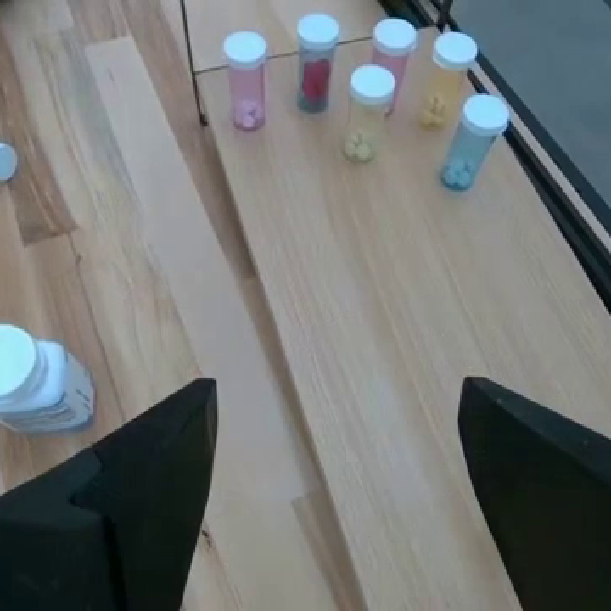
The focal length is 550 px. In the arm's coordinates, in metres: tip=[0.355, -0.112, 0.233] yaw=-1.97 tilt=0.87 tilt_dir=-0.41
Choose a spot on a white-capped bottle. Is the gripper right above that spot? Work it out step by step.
White-capped bottle: at (24, 381)
Going straight down, the gripper lands at: (307, 544)
Offset right in the image: about -0.141 m
Offset up in the image: about 0.063 m
Image right, in the arm's axes = (cos(yaw), sin(yaw)) = (cos(-1.97), sin(-1.97)) = (-0.389, -0.921)
Image up, in the arm's axes = (-sin(yaw), cos(yaw)) = (0.921, -0.389)
Move = offset right * image right + offset up * image up = -0.141 * (-0.389, -0.921) + 0.063 * (0.921, -0.389) = (0.113, 0.105) m
Target = tip + move = (0.355, -0.112) + (0.113, 0.105) = (0.468, -0.007) m
Distance to move = sqrt(0.113^2 + 0.105^2) = 0.154 m
Lined up (within 0.02 m)? 0.154 >= 0.02, so no
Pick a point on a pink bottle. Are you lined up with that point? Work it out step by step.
Pink bottle: at (243, 44)
Going straight down, the gripper lands at: (307, 544)
Offset right in the image: about -0.041 m
Offset up in the image: about 0.269 m
Image right, in the arm's axes = (cos(yaw), sin(yaw)) = (cos(-1.97), sin(-1.97)) = (-0.389, -0.921)
Image up, in the arm's axes = (-sin(yaw), cos(yaw)) = (0.921, -0.389)
Move = offset right * image right + offset up * image up = -0.041 * (-0.389, -0.921) + 0.269 * (0.921, -0.389) = (0.264, -0.067) m
Target = tip + move = (0.355, -0.112) + (0.264, -0.067) = (0.619, -0.179) m
Distance to move = sqrt(0.264^2 + (-0.067)^2) = 0.272 m
Lined up (within 0.02 m)? 0.272 >= 0.02, so no
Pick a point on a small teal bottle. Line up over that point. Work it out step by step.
Small teal bottle: at (484, 112)
Going straight down, the gripper lands at: (307, 544)
Offset right in the image: about 0.100 m
Offset up in the image: about 0.216 m
Image right, in the arm's axes = (cos(yaw), sin(yaw)) = (cos(-1.97), sin(-1.97)) = (-0.389, -0.921)
Image up, in the arm's axes = (-sin(yaw), cos(yaw)) = (0.921, -0.389)
Move = offset right * image right + offset up * image up = 0.100 * (-0.389, -0.921) + 0.216 * (0.921, -0.389) = (0.160, -0.176) m
Target = tip + move = (0.355, -0.112) + (0.160, -0.176) = (0.515, -0.288) m
Distance to move = sqrt(0.160^2 + (-0.176)^2) = 0.238 m
Lined up before moving (within 0.02 m)? 0.238 >= 0.02, so no
